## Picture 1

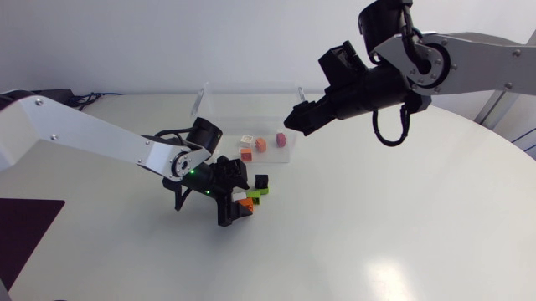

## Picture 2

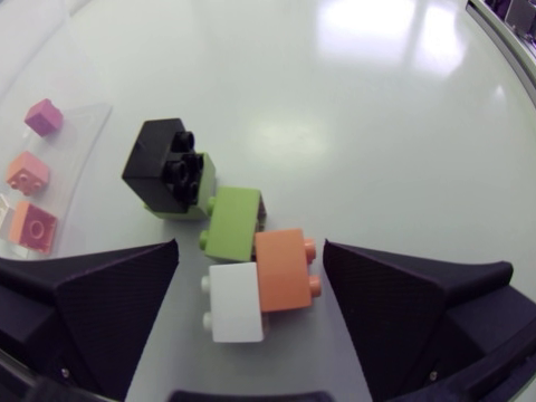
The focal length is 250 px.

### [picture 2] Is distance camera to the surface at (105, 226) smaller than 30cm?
Yes

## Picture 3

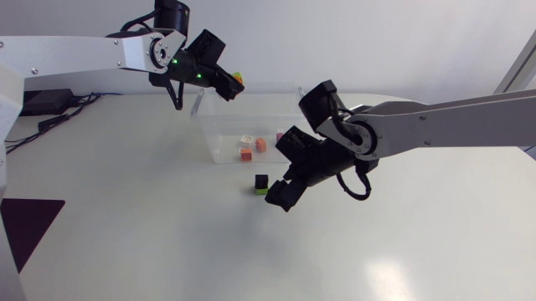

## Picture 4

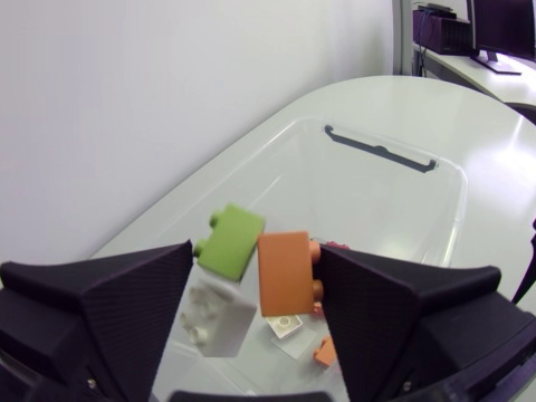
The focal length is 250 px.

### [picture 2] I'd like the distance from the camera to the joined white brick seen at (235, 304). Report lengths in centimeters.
Approx. 9cm

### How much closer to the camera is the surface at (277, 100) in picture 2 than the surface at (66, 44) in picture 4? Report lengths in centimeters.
6cm

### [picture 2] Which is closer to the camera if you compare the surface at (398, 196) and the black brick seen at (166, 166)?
The black brick seen at (166, 166)

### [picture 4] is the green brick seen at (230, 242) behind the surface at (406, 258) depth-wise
No

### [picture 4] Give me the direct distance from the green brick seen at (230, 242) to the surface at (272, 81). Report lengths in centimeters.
Approx. 60cm

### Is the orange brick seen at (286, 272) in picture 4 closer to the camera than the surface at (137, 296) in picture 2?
No

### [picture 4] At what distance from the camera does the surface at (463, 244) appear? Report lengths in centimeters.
Approx. 30cm

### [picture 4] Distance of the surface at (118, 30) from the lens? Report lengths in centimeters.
Approx. 28cm

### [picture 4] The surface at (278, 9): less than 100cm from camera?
Yes

